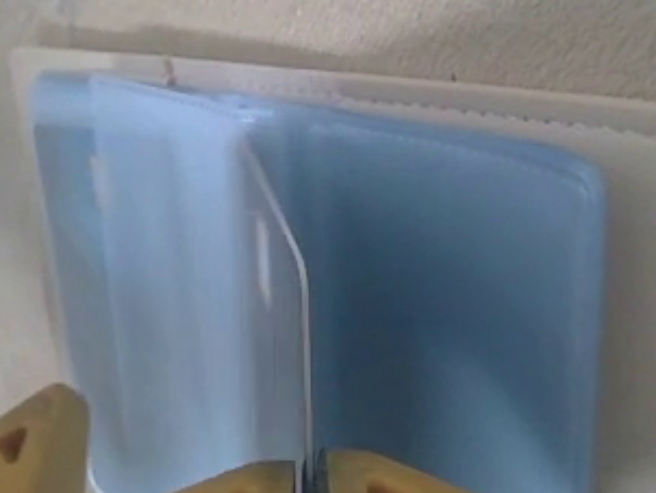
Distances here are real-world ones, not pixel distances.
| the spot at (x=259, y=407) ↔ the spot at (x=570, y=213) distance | 3 inches. |
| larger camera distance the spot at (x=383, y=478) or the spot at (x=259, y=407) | The spot at (x=259, y=407). |
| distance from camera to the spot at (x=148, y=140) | 6 inches. |
